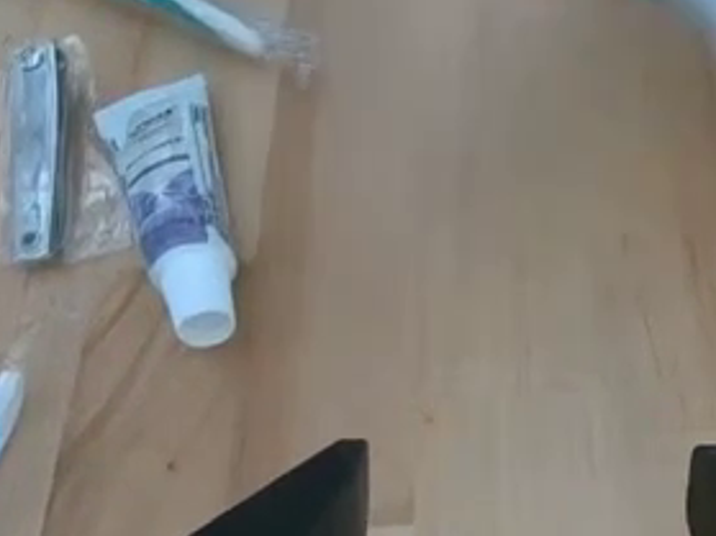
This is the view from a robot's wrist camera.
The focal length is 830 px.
- Find the depth of the spot at x=119, y=250. Answer in inches. Just the number.
= 10.0
- Which one is closer up, the spot at x=547, y=126 or the spot at x=193, y=52?
= spot at x=547, y=126
- From the camera's point of view, is the spot at x=193, y=32 or the spot at x=111, y=257 farther away?
= spot at x=193, y=32
- From where this photo was taken, how far away is the spot at x=393, y=211? Answer in inches. Just the number.
= 9.5
- Along the viewing direction, how far away is the spot at x=62, y=498? Answer in inches. Just the number.
= 8.4
- Length of the straight line joining the spot at x=193, y=32 and the spot at x=111, y=257? Answer in inches. Just the number.
= 3.7
- How far do you reckon the spot at x=193, y=52 is from the spot at x=119, y=250? Answer in inches. Just the number.
= 3.2
